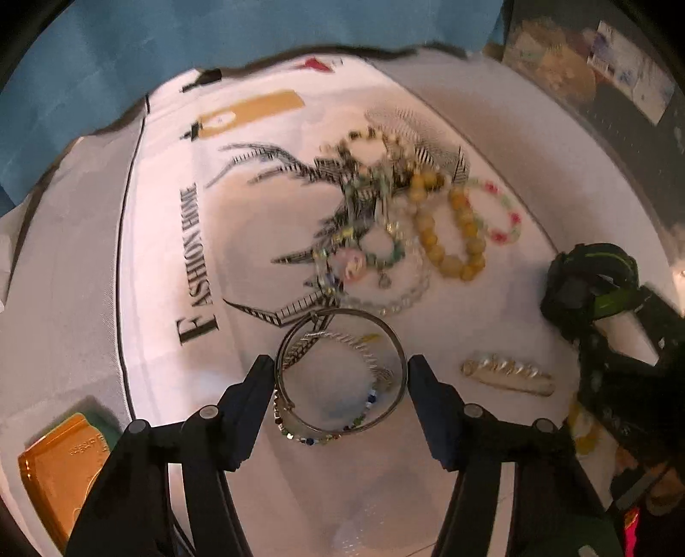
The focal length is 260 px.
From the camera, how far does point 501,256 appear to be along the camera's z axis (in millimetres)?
152

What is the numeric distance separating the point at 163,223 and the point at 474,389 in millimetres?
233

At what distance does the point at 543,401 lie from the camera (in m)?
0.118

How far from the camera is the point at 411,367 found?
0.110 meters

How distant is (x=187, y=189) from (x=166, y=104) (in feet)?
0.754

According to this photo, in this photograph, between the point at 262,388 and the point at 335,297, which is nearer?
the point at 262,388

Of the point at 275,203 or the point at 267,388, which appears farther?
the point at 275,203

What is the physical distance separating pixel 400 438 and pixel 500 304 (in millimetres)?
98

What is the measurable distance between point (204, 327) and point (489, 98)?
1.348 feet

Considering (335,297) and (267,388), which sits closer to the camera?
(267,388)

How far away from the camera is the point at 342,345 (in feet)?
0.433

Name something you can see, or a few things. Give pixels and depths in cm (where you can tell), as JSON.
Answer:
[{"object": "black-and-green watch", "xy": [591, 279]}, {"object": "dark metal bangle", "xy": [396, 343]}, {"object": "thin beaded bracelet", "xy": [326, 437]}, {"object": "gold tray", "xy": [60, 463]}, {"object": "pearl hair clip", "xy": [507, 373], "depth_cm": 12.4}]

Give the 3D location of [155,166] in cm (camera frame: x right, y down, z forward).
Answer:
(-17.8, -12.0, 18.7)

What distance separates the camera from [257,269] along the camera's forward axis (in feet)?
0.482

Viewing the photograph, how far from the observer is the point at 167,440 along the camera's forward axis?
0.199 ft

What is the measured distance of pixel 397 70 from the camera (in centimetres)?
25.7

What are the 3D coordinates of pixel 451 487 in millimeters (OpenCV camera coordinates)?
(59, 105, 103)

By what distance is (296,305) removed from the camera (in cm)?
13.9
